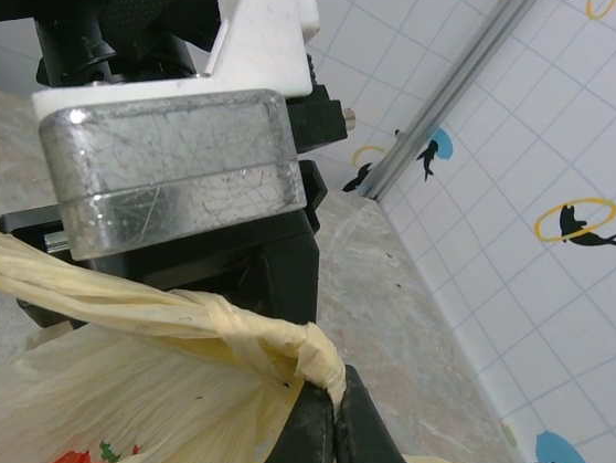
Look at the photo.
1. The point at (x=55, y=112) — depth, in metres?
Around 0.068 m.
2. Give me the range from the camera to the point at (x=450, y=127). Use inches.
Around 30.7 in.
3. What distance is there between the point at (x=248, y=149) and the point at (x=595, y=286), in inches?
Around 23.3 in.
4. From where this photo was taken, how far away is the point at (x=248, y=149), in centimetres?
Around 7.6 cm.
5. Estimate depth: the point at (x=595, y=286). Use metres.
Around 0.527 m.
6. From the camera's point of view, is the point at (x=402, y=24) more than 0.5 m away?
Yep.
